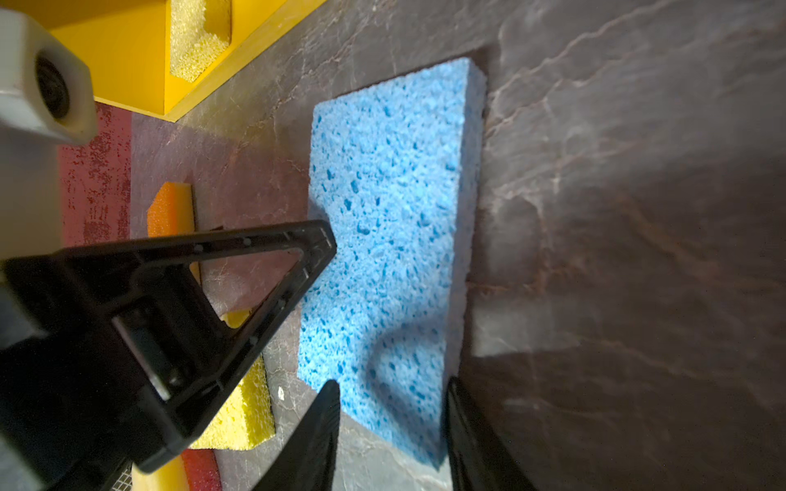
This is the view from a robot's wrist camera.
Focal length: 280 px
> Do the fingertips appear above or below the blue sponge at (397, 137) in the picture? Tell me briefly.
In the picture, the fingertips are below the blue sponge at (397, 137).
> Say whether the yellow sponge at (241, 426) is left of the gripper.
yes
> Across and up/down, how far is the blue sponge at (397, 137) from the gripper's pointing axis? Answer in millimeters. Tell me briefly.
Move the gripper 3 millimeters right and 75 millimeters up.
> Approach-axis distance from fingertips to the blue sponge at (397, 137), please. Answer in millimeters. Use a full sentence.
In the pointing direction, the distance still to close between the jaws and the blue sponge at (397, 137) is 39 millimeters.
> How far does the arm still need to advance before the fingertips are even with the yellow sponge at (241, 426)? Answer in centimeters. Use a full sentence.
The remaining forward travel before the fingers are even with the yellow sponge at (241, 426) is 4 centimeters.
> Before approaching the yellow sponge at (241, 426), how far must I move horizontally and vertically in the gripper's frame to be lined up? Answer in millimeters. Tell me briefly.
Move 87 millimeters left and 77 millimeters down.
